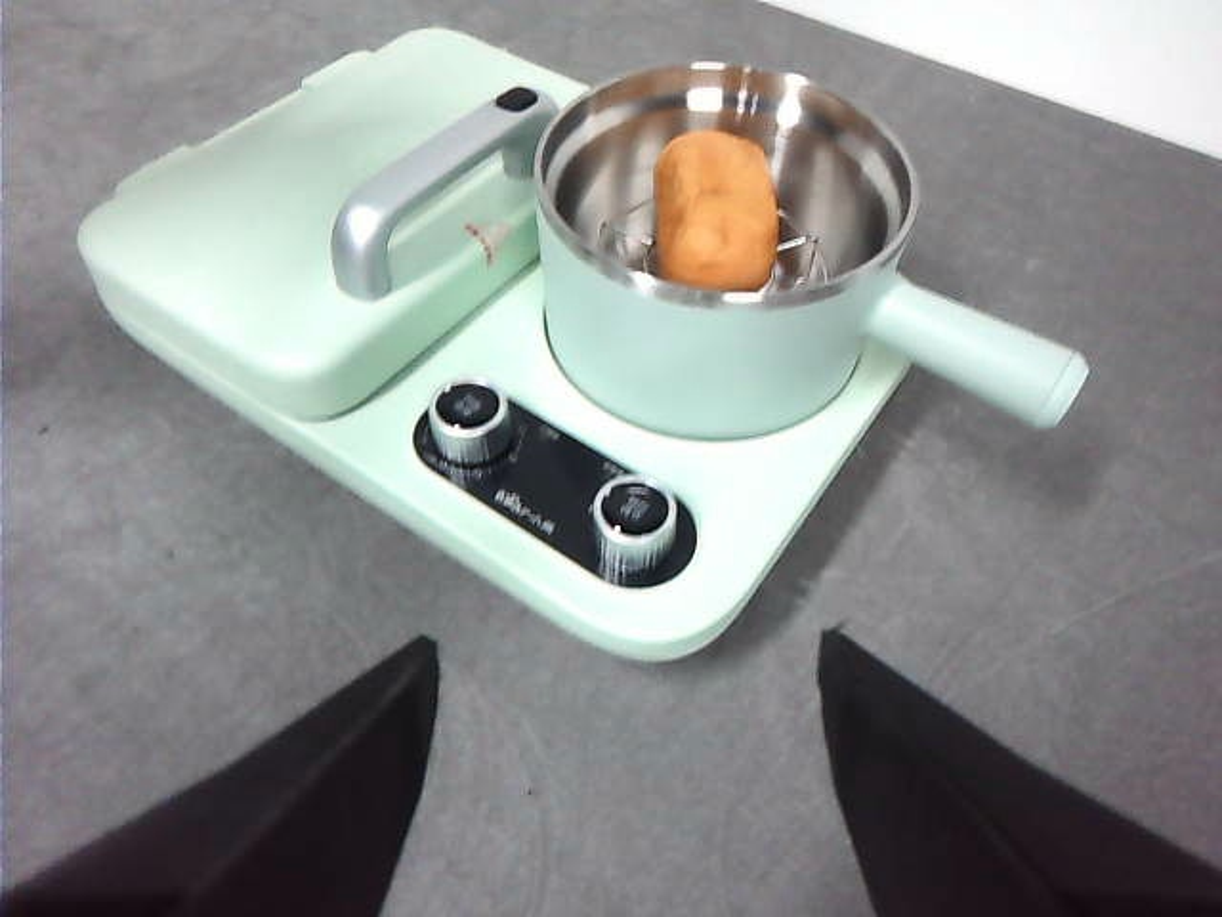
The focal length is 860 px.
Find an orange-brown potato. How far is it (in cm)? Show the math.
Pixel: (715, 209)
Edges: (655, 210), (776, 210)
Span in pixels = 776 - 655 = 121 px
Physical span ≈ 5.1 cm
Distance = focal length · physical span / span in pixels = 860 · 5.1 / 121 = 36.2 cm
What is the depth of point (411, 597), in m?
0.39
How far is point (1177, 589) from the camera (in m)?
0.40
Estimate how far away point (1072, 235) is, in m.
0.56
